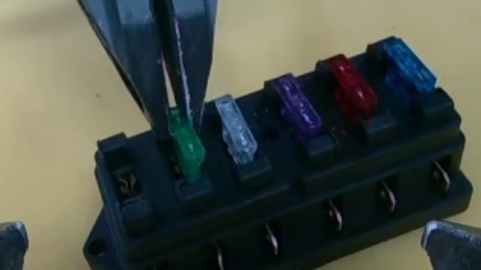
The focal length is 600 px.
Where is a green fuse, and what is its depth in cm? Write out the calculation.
Location: (187, 152)
Opposite edges: (180, 110), (196, 180)
Size in the image = √((196 − 180)² + (180 − 110)²) = 72 px
Real size ≈ 1.9 cm
Depth = focal length × real size ÷ size in the image = 600 × 1.9 ÷ 72 = 15.8 cm
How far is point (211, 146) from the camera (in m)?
0.156
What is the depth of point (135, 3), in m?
0.138
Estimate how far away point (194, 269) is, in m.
0.156
